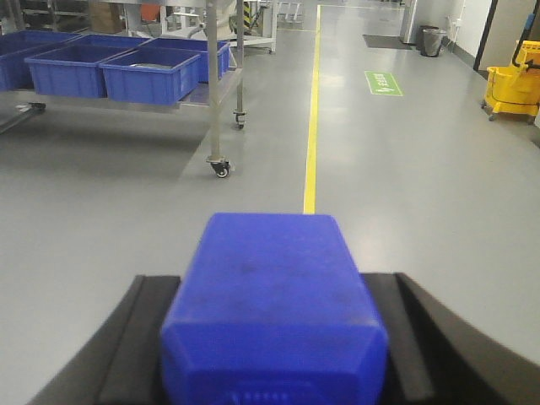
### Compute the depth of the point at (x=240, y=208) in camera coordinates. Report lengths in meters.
1.96 m

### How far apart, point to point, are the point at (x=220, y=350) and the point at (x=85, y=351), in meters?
0.03 m

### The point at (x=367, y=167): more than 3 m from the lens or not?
No

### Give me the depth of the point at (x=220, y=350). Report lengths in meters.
0.07 m

